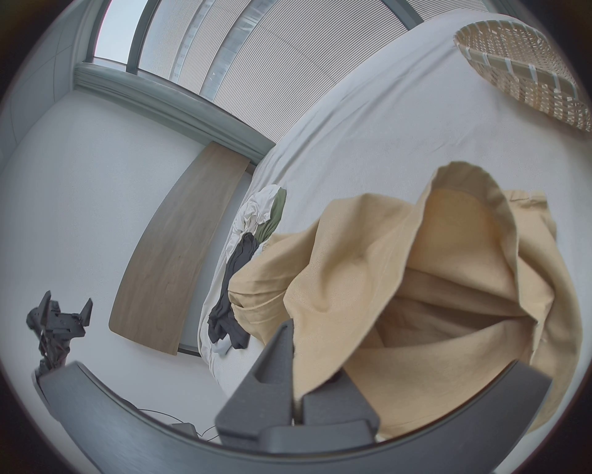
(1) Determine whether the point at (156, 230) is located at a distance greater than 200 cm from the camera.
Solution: No.
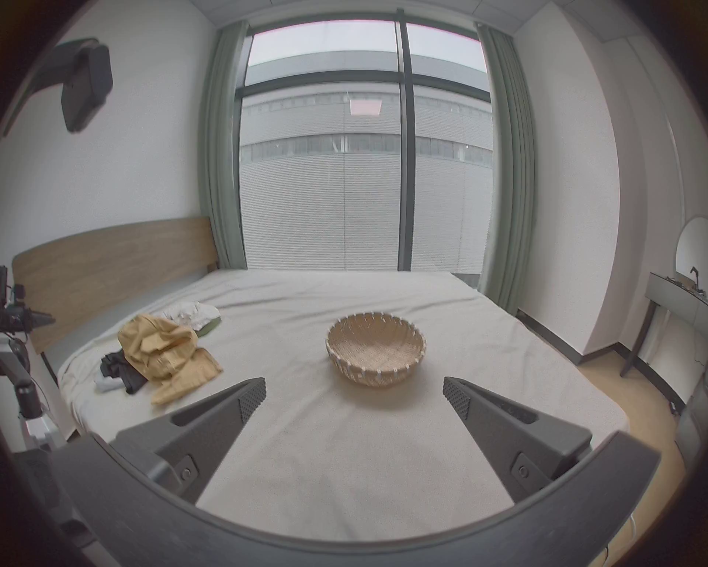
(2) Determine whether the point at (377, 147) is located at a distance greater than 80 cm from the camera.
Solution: Yes.
